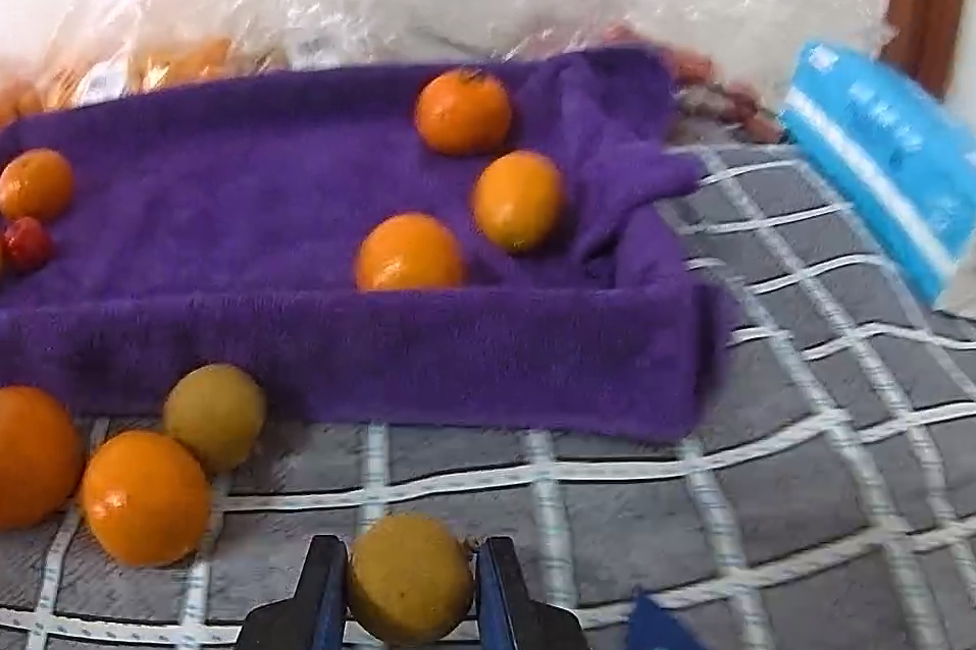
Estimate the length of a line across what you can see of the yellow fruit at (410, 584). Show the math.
Physical size ≈ 2.5 cm
Edge pixels: (410, 512), (410, 646)
Size in the image = 646 − 512 = 134 px
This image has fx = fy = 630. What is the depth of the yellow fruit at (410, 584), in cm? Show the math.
Distance = focal length × physical size / size in the image = 630 × 2.5 / 134 = 11.8 cm
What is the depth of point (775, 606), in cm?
12.0
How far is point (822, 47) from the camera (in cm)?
23.2
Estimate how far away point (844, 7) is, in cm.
28.5
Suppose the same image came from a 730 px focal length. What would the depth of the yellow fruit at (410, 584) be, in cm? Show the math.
Distance = focal length × physical size / size in the image = 730 × 2.5 / 134 = 13.6 cm
